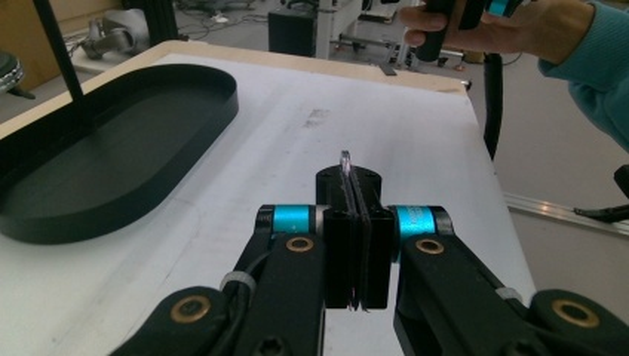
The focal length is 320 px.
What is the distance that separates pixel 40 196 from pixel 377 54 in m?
2.459

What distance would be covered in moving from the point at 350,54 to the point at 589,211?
175.8 centimetres

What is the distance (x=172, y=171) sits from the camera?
0.289 meters

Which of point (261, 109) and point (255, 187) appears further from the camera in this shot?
point (261, 109)

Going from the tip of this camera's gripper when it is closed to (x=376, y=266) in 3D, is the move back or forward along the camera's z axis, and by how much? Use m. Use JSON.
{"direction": "back", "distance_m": 0.033}

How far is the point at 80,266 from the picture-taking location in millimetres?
230

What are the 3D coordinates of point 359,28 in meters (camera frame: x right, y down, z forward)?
(0.390, -1.292, 2.780)

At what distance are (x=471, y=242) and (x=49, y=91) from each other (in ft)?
7.222

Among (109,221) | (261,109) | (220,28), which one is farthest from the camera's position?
(220,28)

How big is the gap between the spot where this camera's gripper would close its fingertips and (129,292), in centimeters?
18.4

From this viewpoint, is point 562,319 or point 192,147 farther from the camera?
point 192,147

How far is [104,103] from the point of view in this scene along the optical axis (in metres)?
0.385

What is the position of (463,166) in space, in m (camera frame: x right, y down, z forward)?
(0.163, -0.012, 0.353)

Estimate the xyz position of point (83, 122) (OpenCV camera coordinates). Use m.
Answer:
(-0.255, -0.061, 0.352)

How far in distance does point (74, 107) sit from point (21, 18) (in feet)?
6.211

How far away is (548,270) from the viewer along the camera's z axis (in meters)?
1.041

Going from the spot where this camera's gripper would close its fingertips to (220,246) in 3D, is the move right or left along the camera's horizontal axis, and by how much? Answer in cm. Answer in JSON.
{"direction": "left", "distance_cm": 8.3}

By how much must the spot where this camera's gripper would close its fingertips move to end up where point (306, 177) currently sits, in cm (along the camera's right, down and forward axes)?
(-1.8, -0.8, 20.8)

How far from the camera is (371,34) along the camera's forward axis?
2675 millimetres

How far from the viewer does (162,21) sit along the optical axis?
3.995 feet

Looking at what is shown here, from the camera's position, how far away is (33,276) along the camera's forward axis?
0.727 feet

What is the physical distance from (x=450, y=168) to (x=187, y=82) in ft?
1.199

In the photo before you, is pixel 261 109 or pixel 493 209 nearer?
pixel 493 209

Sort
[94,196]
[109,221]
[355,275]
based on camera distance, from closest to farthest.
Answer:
[355,275] → [109,221] → [94,196]

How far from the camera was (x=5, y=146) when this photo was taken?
287 mm

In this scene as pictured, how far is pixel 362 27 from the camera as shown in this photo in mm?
2835

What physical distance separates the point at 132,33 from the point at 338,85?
1.945 meters
